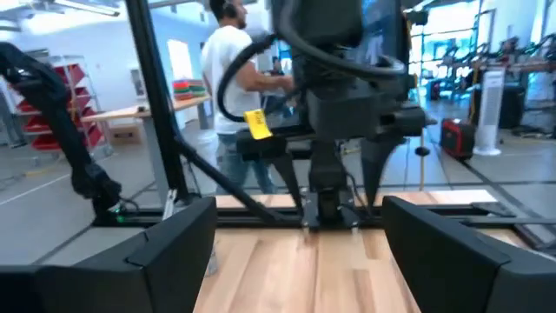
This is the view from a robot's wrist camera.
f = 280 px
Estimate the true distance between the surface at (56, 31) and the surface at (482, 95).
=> 625 centimetres
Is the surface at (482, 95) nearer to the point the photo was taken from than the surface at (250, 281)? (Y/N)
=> N
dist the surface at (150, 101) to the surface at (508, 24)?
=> 524 centimetres
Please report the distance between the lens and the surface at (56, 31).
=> 459 centimetres
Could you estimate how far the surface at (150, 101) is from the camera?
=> 61 centimetres
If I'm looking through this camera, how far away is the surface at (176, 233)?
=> 7 centimetres
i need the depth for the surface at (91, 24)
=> 458 centimetres
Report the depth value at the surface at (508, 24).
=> 400 centimetres
